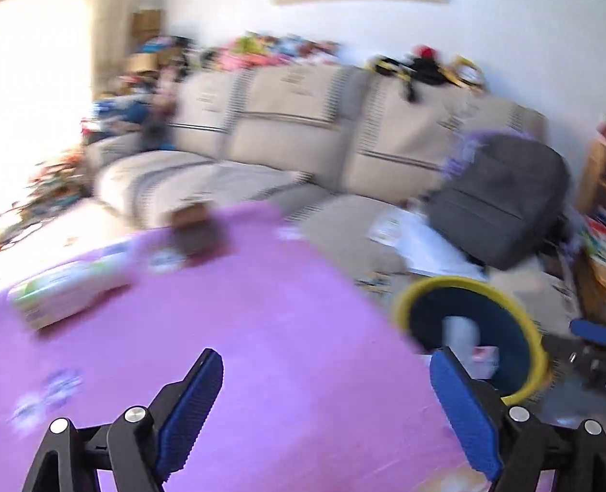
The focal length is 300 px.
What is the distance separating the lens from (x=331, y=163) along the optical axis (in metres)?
1.27

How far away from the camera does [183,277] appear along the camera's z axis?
12.84 inches

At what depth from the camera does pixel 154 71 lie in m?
1.85

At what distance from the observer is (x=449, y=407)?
0.09 meters

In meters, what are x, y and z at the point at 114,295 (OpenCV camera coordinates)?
(-0.223, 0.051, 0.295)

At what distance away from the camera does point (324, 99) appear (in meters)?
1.22

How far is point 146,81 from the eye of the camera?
6.333ft

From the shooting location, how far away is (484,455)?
0.06 m

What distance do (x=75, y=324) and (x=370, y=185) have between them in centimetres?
112.0

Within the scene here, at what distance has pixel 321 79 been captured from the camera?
1.22 meters

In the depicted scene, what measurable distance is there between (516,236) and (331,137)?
0.90 m

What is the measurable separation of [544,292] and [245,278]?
60.5 centimetres

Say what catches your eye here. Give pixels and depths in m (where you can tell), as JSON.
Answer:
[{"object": "beige sofa", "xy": [306, 152], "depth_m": 1.300}, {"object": "pale packet", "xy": [65, 291]}, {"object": "tabletop", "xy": [239, 344], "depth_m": 0.252}, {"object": "grey backpack", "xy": [499, 209], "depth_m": 0.626}]

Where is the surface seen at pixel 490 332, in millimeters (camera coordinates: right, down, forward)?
(303, 135, 396)

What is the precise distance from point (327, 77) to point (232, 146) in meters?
0.65

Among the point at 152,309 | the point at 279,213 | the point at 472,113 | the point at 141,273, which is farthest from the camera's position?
the point at 472,113

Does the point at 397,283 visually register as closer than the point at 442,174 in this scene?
Yes

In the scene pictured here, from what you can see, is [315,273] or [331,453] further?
[315,273]
